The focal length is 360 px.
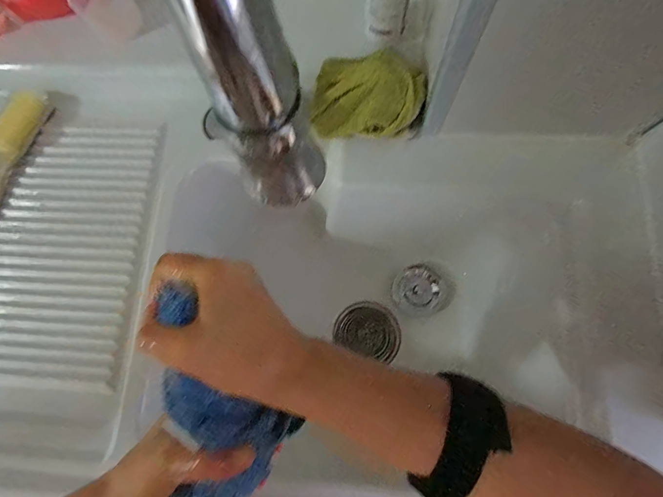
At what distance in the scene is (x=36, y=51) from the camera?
1.570ft

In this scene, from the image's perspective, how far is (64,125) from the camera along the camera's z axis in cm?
47.6

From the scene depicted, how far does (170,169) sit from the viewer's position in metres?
0.454

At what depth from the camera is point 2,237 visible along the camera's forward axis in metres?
0.443

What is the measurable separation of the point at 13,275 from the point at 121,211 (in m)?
0.142

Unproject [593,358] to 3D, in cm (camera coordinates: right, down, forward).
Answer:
(25.6, 10.8, 34.8)

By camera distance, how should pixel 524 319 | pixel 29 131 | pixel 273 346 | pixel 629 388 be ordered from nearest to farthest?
1. pixel 273 346
2. pixel 629 388
3. pixel 524 319
4. pixel 29 131

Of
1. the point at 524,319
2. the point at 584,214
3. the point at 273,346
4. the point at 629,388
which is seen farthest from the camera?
the point at 524,319

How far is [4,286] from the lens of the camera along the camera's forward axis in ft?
1.390

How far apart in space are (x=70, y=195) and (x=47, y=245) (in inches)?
2.60

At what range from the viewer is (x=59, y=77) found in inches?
19.01

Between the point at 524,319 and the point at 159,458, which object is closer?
the point at 159,458

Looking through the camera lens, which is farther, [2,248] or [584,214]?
[2,248]

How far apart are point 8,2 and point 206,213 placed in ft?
1.140

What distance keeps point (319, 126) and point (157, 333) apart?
28.0 cm

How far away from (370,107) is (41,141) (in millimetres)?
436

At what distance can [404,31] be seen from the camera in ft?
1.379

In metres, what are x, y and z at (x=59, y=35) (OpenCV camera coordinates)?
(-0.361, -0.283, 0.472)

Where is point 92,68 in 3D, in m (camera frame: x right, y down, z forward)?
(-0.322, -0.243, 0.480)

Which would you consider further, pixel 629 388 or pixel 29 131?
pixel 29 131

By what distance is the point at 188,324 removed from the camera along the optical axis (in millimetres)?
198

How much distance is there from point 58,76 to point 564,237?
0.666 m

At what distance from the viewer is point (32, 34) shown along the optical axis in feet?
1.548
